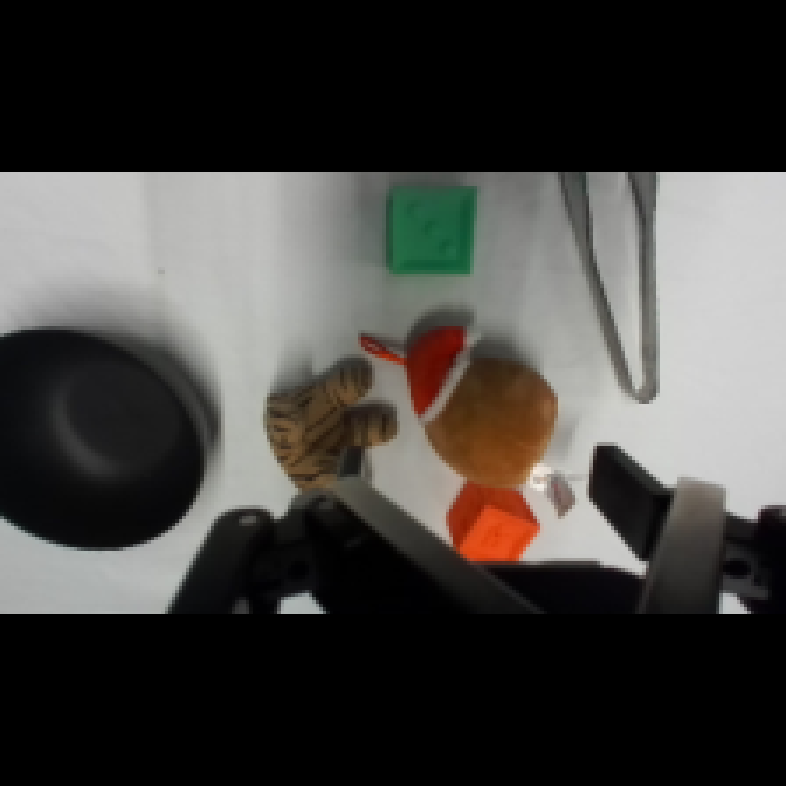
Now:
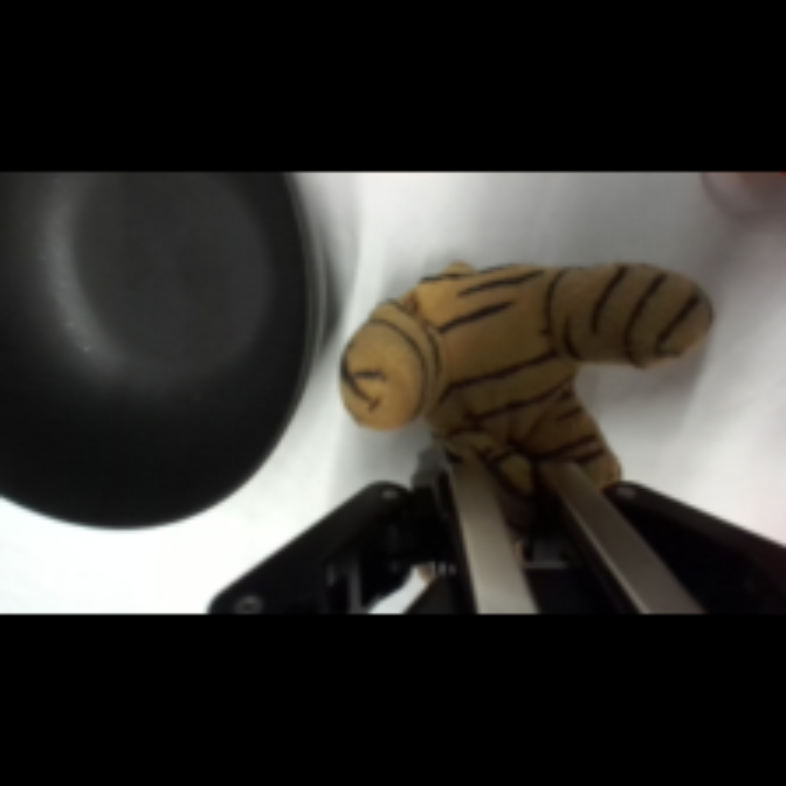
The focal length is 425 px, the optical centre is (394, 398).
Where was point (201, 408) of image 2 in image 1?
[154, 481]
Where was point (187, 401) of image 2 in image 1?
[145, 479]
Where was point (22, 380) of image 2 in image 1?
[53, 486]
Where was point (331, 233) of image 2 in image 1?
[207, 390]
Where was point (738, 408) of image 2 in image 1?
[403, 438]
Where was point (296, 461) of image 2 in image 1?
[210, 497]
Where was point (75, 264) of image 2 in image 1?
[70, 421]
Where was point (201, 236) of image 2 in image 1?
[140, 399]
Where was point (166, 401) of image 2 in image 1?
[133, 481]
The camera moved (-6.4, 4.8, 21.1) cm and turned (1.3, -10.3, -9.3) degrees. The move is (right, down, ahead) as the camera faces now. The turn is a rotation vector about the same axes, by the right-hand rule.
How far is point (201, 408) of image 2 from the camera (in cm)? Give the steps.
Match in image 1: (154, 481)
Lens distortion: small
With the camera's turn undone = (154, 481) rotated by (-1.3, 10.3, 9.3) degrees = (236, 453)
Parallax in y = 453 - 408 = 45 px
Pixels from centre = 453 - 398 = 55 px
Depth = (focal length * move down - pixels from centre * move ahead) / parallax = (425 * 4.8 - 55 * 21.1) / 45 = (2040 - 1160.5) / 45 = 879.5 / 45 = 19.5 cm
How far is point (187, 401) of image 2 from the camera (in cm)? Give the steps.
Match in image 1: (145, 479)
Lens distortion: small
With the camera's turn undone = (145, 479) rotated by (-1.3, 10.3, 9.3) degrees = (228, 450)
Parallax in y = 450 - 401 = 49 px
Pixels from centre = 450 - 398 = 52 px
Depth = (focal length * move down - pixels from centre * move ahead) / parallax = (425 * 4.8 - 52 * 21.1) / 49 = (2040 - 1097.2) / 49 = 942.8 / 49 = 19.2 cm
